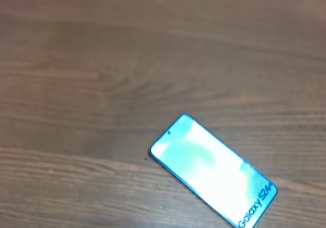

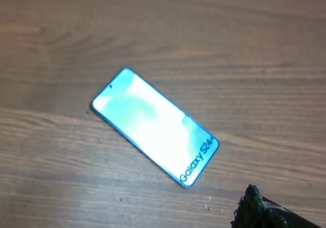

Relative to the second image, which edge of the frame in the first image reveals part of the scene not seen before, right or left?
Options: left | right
left
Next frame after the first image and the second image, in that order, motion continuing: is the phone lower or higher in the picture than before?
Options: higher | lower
higher
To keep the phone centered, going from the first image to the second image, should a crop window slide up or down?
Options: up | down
up
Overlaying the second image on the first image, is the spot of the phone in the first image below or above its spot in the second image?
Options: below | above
below
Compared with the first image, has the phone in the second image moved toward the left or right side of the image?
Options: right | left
left
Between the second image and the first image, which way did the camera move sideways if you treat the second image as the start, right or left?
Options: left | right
left
